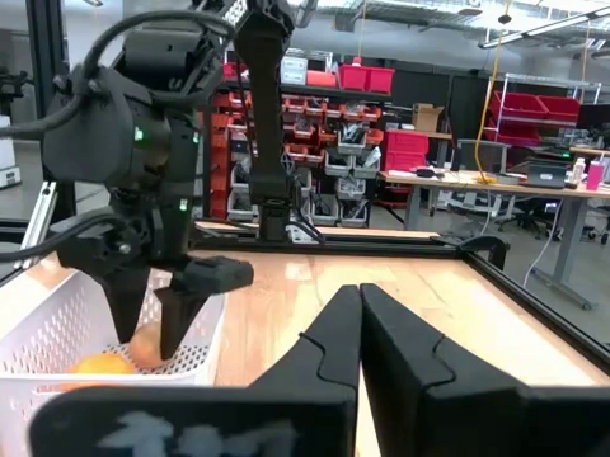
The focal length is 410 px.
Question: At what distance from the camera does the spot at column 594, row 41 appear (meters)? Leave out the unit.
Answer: 4.404

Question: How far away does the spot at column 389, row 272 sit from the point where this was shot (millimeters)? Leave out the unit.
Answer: 690

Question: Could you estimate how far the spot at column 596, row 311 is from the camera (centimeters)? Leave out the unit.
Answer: 249.2

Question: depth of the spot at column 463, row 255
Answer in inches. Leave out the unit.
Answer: 30.5

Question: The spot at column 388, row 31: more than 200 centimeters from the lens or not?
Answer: yep

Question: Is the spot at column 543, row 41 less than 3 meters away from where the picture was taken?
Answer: nope

